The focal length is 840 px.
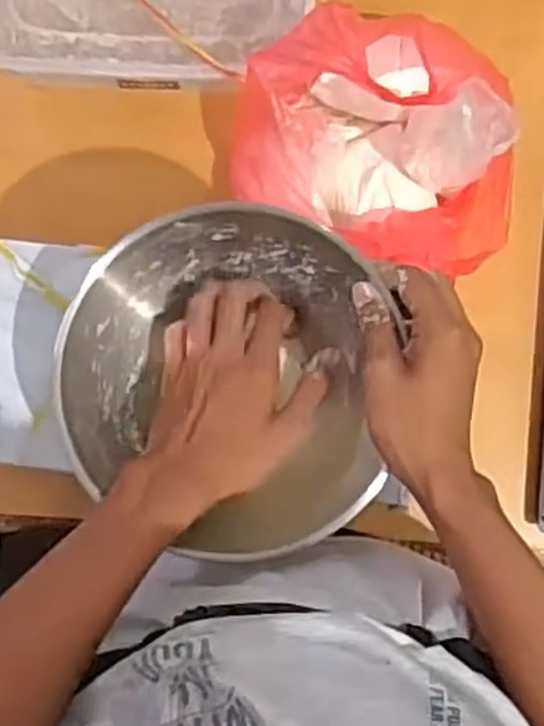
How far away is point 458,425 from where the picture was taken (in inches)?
19.61

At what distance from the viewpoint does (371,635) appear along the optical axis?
41.3 cm

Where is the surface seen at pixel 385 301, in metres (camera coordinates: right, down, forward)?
(0.072, -0.039, 0.528)

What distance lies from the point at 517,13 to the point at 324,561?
0.59 meters

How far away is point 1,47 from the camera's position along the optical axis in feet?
2.29

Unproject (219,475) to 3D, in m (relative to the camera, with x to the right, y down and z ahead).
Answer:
(-0.031, 0.067, 0.510)

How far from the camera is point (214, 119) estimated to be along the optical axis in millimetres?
740

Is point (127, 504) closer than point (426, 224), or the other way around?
point (127, 504)

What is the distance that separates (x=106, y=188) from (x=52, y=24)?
13.9 centimetres

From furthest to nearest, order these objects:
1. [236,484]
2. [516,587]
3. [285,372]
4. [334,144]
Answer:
[334,144]
[285,372]
[236,484]
[516,587]

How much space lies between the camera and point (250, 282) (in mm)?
574

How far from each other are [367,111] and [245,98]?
121 millimetres

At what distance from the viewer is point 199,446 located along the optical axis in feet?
1.71

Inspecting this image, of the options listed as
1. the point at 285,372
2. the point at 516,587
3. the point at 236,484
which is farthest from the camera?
the point at 285,372

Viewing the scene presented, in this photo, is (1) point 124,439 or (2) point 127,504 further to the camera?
(1) point 124,439

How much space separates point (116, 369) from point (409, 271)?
0.21 metres

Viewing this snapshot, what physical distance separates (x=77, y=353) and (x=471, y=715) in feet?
1.01

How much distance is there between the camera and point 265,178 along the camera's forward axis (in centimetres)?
67.7

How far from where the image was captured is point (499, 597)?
45.2 cm

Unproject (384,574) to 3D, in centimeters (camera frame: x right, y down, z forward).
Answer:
(7.0, 13.2, 52.5)

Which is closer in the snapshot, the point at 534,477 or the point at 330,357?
the point at 330,357

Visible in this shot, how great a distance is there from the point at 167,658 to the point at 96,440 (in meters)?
0.18

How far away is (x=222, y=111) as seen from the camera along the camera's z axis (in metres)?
0.72
